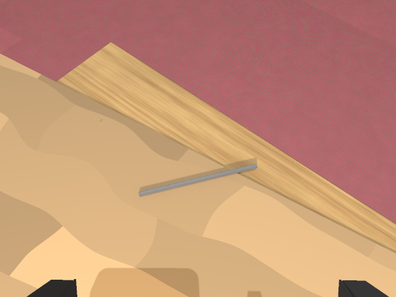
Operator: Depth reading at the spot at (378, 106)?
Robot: 4.9 feet
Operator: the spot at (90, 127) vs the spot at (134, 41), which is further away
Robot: the spot at (134, 41)
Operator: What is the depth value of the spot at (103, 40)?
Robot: 5.3 feet
